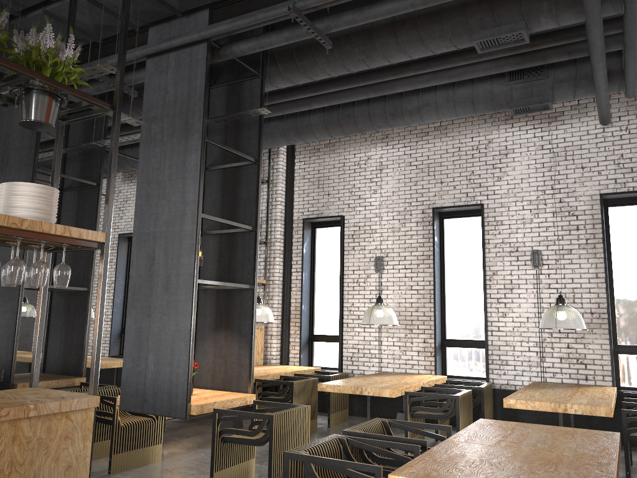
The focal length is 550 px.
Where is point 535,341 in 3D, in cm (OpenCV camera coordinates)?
(309, 162, 787)

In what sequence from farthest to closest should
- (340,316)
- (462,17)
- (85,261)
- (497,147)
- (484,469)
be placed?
1. (340,316)
2. (497,147)
3. (85,261)
4. (462,17)
5. (484,469)

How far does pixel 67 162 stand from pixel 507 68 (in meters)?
6.01

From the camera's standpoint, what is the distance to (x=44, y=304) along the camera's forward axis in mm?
3718

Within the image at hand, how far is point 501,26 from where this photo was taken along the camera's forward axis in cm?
527

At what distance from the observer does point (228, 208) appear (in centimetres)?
627

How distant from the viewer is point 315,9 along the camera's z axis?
494 centimetres

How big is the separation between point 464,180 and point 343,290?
2731 millimetres

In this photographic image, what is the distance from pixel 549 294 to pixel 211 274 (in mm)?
4826

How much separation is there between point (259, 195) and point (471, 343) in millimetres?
4433

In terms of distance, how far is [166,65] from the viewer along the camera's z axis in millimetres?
5691

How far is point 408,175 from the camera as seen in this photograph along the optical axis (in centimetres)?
922

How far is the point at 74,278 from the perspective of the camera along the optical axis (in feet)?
24.2

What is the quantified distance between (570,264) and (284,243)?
15.7 feet

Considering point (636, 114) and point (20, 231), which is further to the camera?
point (636, 114)

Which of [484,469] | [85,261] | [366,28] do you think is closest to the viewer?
[484,469]

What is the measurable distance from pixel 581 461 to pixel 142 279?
4006mm

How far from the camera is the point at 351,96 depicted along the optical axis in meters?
7.44

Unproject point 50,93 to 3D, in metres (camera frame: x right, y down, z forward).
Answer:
(-1.66, -0.83, 3.42)

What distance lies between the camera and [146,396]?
201 inches

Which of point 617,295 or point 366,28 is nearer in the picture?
point 366,28

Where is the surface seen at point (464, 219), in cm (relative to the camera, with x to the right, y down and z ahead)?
(238, -13, 895)

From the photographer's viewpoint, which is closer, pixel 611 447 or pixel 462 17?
pixel 611 447
